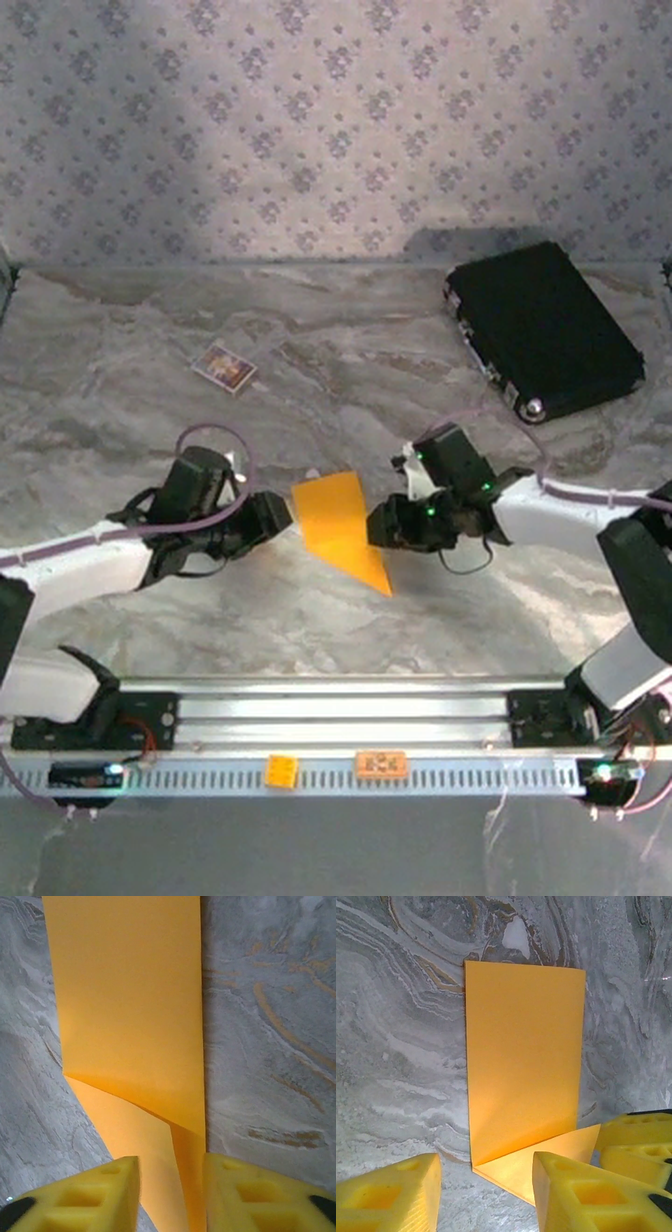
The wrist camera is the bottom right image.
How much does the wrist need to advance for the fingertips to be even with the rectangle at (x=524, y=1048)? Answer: 7.6 centimetres
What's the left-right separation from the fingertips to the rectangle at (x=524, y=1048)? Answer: 2.2 centimetres to the right
